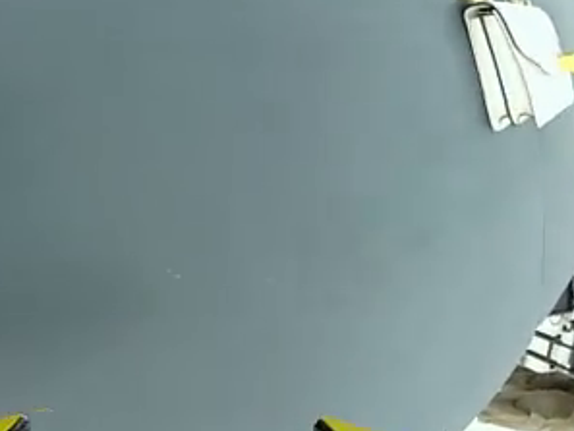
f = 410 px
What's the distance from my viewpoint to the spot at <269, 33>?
9.8 in

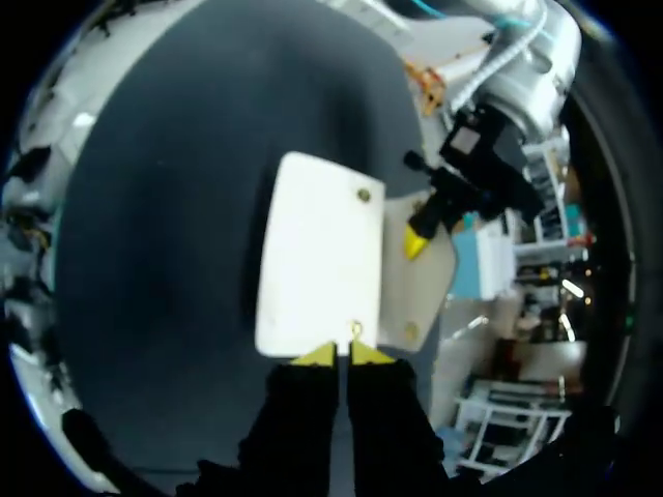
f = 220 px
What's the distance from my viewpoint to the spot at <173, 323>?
6.6 in

